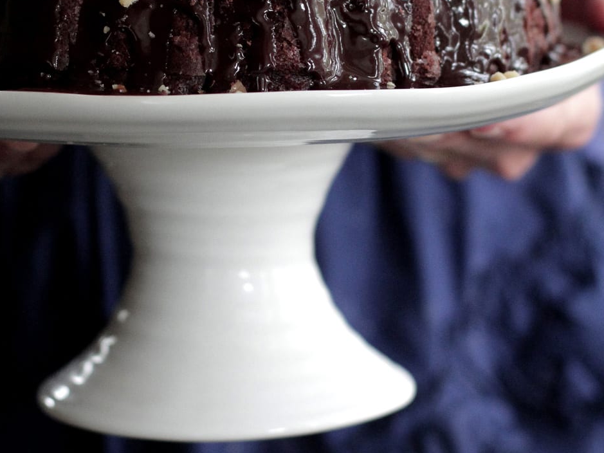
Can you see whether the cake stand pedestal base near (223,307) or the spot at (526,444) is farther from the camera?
spot at (526,444)
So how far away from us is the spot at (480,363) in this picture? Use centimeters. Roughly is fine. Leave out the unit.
83
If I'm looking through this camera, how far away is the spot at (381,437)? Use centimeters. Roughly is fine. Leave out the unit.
82
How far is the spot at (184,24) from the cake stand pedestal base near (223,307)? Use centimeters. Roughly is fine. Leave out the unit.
13
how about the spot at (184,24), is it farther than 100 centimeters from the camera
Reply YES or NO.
NO.
